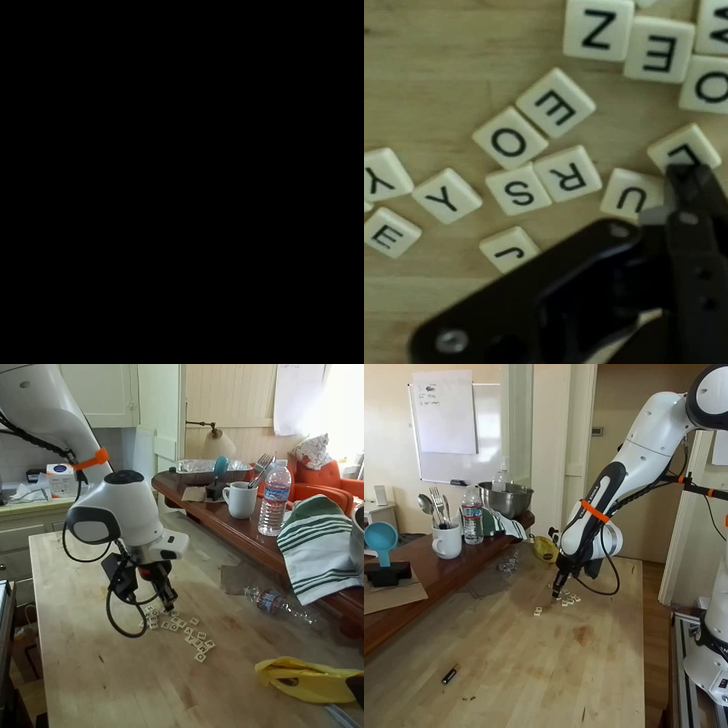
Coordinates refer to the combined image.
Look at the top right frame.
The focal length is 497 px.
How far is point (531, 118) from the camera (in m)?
0.159
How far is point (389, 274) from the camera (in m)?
0.210
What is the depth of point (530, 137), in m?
0.163
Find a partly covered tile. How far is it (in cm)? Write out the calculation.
Location: (684, 145)
Endpoints: (659, 169), (709, 141)
Apparent size = √((709 − 659)² + (169 − 141)²) = 57 px
Actual size ≈ 1.9 cm
Depth = focal length × actual size ÷ apparent size = 497 × 1.9 ÷ 57 = 16.6 cm
